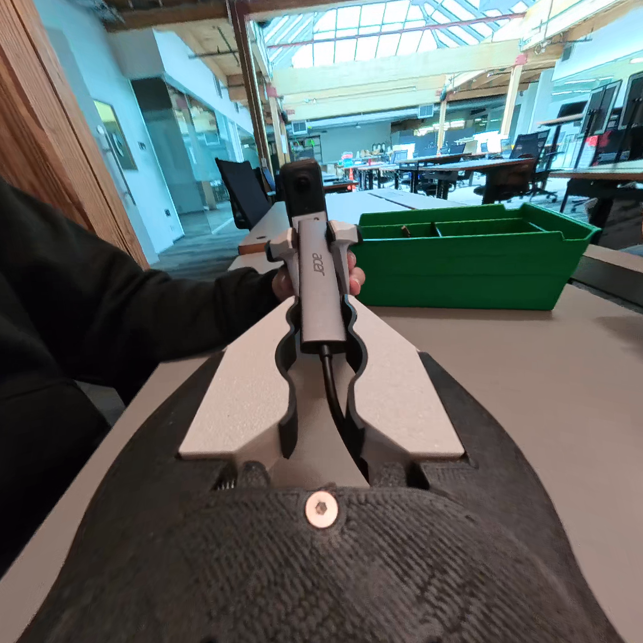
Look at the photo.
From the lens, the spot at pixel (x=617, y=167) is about 1.62 m away.
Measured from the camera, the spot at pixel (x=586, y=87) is 4.97 m away.
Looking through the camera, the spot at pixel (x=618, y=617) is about 0.12 m away.
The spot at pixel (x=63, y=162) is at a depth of 0.61 m.
